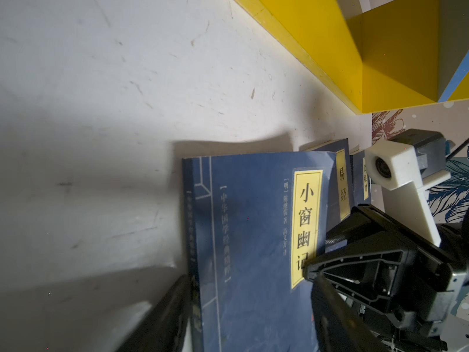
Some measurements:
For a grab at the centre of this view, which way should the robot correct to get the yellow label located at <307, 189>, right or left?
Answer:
Right
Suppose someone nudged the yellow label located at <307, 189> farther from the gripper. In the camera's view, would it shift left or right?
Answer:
Right
